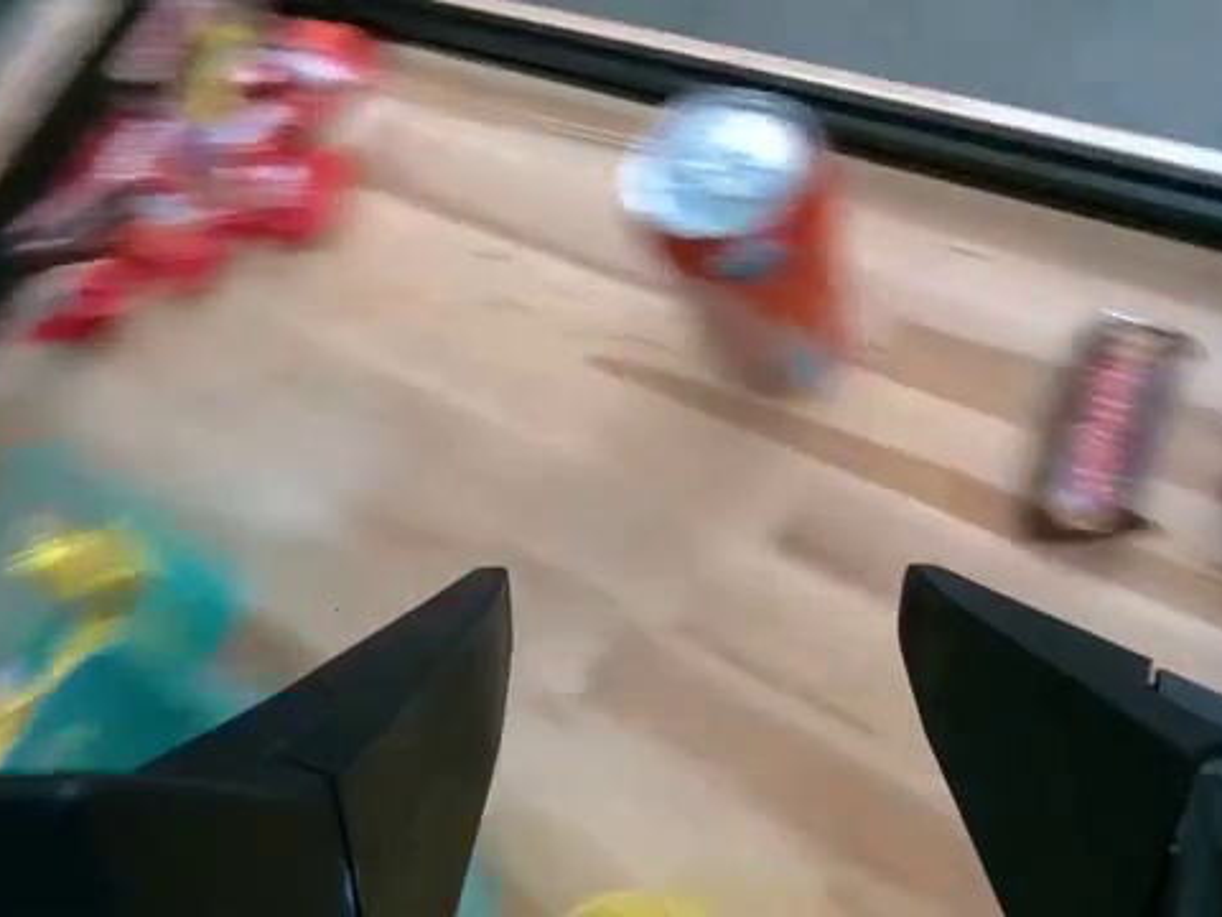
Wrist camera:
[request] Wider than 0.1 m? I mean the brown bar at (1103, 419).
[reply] Nope
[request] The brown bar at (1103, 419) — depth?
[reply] Somewhere near 0.304 m.
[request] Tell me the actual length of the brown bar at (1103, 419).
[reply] 0.089 m end to end.
